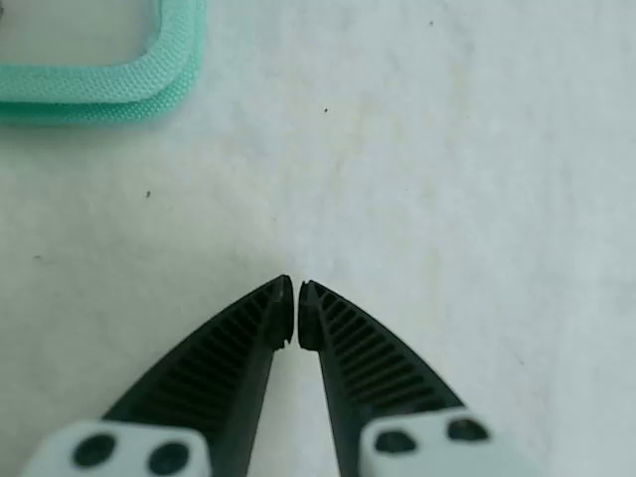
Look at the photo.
camera range to the point at <208, 66>	16.5 cm
point-to-point distance the point at <208, 66>–the point at <534, 351>	16.0 cm
sensor-to-point at <204, 194> distance	16.0 cm
